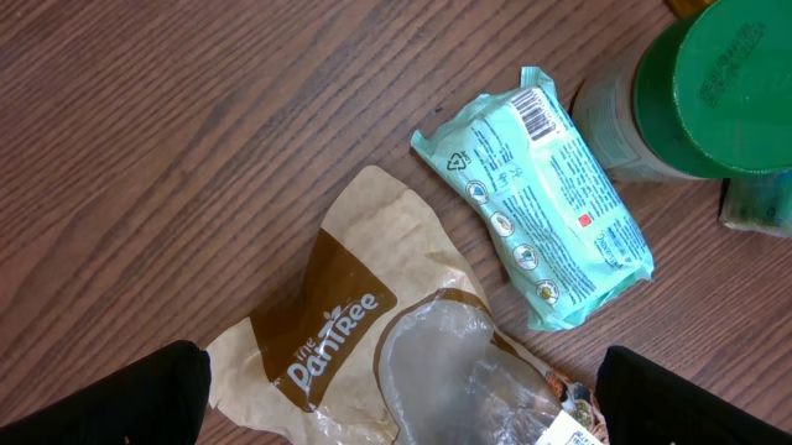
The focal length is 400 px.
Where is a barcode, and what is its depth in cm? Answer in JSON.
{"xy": [529, 104], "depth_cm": 20.1}
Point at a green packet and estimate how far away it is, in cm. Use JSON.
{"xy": [510, 155], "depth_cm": 19.8}
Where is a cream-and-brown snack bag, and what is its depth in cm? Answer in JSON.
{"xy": [384, 364], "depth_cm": 21.0}
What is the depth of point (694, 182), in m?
0.226
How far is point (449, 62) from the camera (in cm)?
22.0
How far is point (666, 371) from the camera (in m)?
0.076
